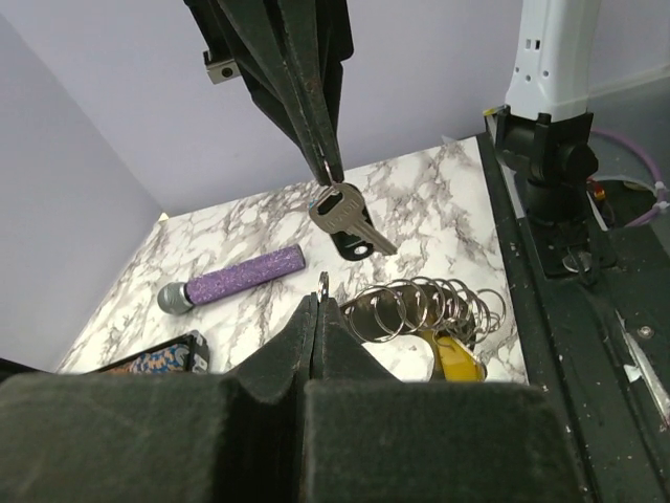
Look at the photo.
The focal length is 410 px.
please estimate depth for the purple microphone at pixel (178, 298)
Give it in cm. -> ~62.3 cm
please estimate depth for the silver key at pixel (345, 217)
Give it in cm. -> ~19.3 cm
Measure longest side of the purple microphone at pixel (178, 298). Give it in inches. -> ~9.4 in
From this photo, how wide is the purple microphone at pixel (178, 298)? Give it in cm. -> ~3.9 cm
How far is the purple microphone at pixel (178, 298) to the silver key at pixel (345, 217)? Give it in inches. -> ~19.8 in
